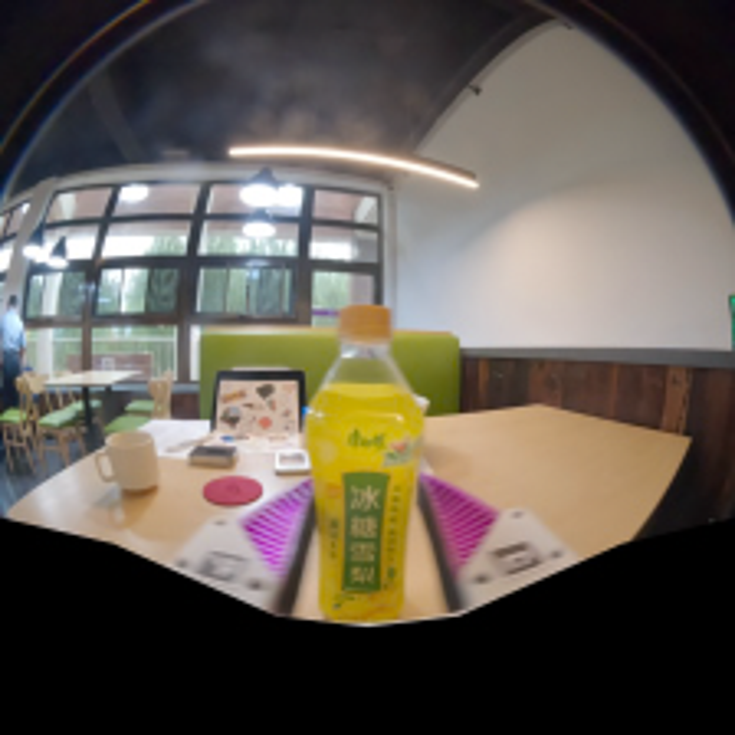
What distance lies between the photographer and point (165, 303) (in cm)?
252.5

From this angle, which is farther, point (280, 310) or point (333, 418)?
point (280, 310)

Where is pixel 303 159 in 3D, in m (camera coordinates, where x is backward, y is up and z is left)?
(-2.547, 2.337, 0.744)

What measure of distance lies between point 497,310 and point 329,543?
67.48 inches

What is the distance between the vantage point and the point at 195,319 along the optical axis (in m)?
2.689

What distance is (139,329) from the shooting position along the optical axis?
2395mm

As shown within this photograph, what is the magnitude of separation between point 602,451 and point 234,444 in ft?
2.581

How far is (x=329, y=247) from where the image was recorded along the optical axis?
3188mm

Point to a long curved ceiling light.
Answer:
(356,159)

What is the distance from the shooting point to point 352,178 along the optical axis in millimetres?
3027

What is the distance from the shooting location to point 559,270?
1.100 metres

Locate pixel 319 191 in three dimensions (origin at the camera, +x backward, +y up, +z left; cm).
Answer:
(-305.0, 215.8, 61.3)

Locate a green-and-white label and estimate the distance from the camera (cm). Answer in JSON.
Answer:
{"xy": [369, 477], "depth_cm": 12.8}

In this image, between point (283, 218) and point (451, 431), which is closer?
point (451, 431)

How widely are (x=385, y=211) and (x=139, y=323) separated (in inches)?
126.98

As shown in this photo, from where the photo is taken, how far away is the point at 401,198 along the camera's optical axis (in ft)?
9.493

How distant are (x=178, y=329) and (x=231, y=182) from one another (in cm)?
185.5

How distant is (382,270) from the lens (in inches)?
132.20

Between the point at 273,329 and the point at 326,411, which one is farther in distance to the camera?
the point at 273,329

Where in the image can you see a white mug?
[132, 461]

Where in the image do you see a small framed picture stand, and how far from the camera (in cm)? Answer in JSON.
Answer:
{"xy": [257, 405], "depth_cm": 67.1}

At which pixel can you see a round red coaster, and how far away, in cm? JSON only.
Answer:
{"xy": [234, 490], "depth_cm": 34.1}

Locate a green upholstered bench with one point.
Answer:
[329, 356]
